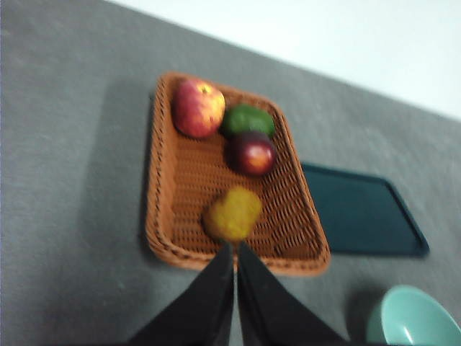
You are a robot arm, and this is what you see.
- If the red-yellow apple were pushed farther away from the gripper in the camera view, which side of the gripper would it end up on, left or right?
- Left.
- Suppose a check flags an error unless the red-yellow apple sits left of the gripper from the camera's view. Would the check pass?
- Yes.
